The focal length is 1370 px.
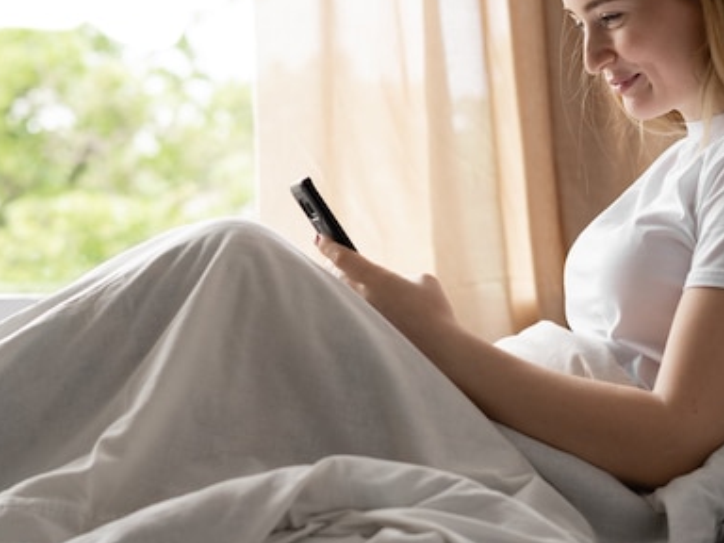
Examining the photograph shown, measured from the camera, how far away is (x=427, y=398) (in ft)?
4.35

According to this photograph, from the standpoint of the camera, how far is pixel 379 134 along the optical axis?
7.11 feet

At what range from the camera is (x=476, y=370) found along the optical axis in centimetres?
140

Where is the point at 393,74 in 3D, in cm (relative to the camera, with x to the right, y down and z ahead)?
(5, -31, 216)

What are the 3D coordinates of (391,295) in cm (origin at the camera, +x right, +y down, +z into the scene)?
(3, 3, 148)

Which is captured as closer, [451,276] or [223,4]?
[451,276]

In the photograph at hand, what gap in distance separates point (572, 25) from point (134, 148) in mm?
1749

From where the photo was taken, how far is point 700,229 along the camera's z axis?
1447 millimetres

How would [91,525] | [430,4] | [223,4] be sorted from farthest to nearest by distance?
[223,4] > [430,4] > [91,525]

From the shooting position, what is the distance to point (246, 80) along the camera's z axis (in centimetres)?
357

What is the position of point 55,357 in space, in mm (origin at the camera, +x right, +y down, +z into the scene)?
(-286, 80, 1288)

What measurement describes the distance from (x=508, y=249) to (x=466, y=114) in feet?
0.75

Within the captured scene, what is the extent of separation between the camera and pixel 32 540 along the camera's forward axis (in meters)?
1.11

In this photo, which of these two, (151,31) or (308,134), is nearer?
(308,134)

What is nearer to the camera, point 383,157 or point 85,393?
point 85,393

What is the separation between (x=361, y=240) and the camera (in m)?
2.17

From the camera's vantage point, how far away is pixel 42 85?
3.56 meters

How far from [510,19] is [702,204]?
2.57 feet

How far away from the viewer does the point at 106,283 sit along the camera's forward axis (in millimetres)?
1326

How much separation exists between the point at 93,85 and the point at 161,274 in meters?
2.31

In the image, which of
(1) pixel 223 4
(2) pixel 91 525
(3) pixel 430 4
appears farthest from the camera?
(1) pixel 223 4

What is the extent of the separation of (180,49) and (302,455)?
2.14 meters

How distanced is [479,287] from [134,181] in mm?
1689
